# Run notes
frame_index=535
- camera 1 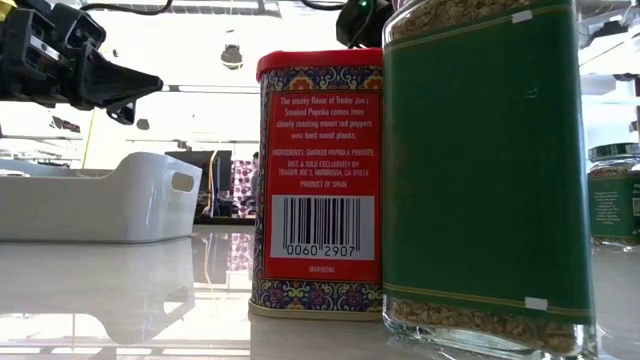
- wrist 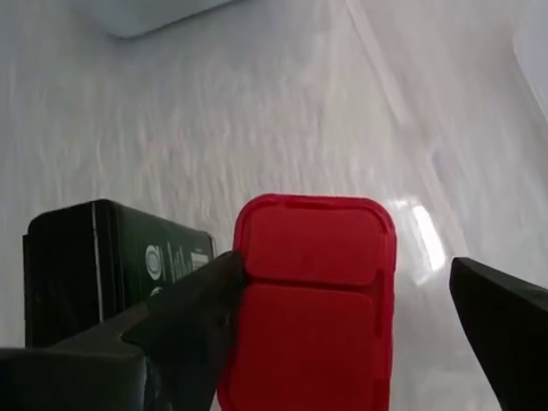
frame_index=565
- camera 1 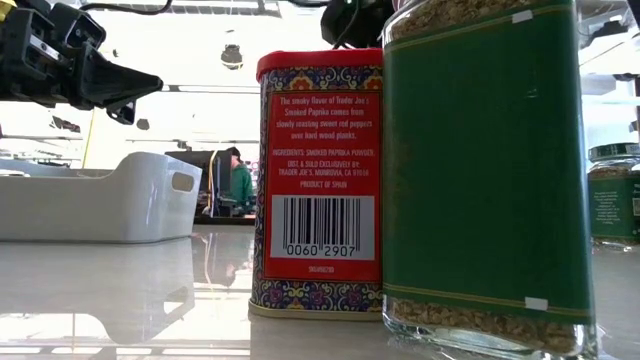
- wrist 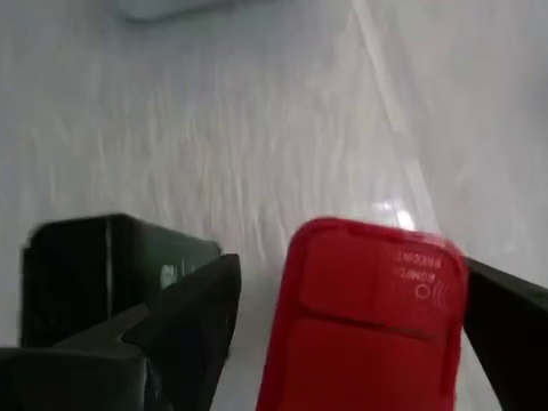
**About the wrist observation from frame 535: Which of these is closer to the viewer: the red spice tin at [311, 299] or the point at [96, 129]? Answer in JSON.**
{"answer": "red spice tin at [311, 299]"}

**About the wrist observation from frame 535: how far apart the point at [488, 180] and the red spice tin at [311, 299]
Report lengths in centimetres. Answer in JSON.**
{"answer_cm": 12}

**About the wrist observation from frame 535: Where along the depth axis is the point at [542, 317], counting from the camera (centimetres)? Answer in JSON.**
{"answer_cm": 6}

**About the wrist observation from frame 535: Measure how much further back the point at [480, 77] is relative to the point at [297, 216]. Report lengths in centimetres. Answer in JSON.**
{"answer_cm": 7}

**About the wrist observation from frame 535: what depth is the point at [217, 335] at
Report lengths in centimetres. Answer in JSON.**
{"answer_cm": 9}

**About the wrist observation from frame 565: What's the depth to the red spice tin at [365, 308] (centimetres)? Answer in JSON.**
{"answer_cm": 9}

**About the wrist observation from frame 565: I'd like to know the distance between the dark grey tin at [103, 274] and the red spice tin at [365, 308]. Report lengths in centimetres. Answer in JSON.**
{"answer_cm": 7}

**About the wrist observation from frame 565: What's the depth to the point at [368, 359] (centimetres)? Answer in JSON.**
{"answer_cm": 9}

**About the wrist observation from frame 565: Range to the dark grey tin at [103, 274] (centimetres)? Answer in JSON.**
{"answer_cm": 10}

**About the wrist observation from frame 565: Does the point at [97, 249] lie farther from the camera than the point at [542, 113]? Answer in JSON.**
{"answer": false}

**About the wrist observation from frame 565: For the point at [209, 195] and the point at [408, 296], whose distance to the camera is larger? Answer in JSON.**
{"answer": "point at [209, 195]"}

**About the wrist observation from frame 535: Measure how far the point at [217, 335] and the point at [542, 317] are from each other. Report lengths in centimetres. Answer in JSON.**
{"answer_cm": 7}

